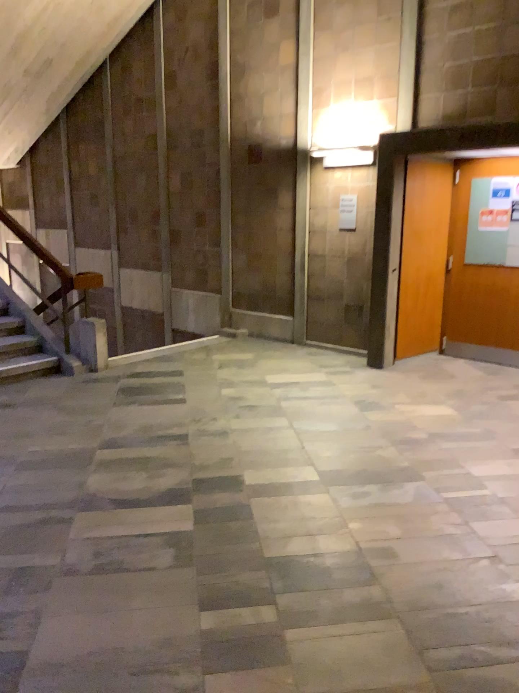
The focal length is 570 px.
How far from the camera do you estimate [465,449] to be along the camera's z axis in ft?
12.4

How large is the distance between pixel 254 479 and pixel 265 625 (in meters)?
1.25

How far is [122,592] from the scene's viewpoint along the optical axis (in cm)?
234

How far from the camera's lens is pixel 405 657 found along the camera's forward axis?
2004 millimetres

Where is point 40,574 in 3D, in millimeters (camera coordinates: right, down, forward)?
(-934, 1007, 2463)

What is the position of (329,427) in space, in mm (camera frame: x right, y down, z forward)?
(517, 642, 4156)

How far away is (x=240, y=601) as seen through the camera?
2.30m

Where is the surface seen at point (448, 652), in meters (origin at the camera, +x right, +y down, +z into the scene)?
(0.67, 1.11, 2.03)

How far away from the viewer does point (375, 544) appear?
269 centimetres

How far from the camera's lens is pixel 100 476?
339 centimetres

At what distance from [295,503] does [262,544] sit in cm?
43

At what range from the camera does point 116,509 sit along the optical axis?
3.02 meters

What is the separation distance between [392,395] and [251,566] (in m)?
2.65

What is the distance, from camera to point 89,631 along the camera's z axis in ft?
6.98

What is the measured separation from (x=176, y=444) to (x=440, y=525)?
1.81 m

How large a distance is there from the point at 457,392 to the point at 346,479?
202 cm

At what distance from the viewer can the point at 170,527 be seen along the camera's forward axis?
2.84 metres
